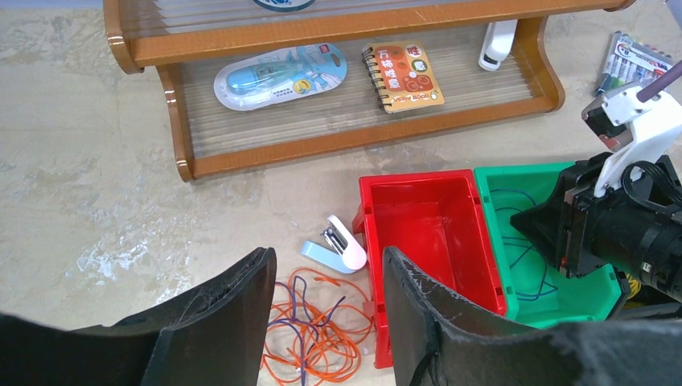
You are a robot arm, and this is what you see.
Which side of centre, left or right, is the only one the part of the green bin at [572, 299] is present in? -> Right
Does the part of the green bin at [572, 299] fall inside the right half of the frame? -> Yes
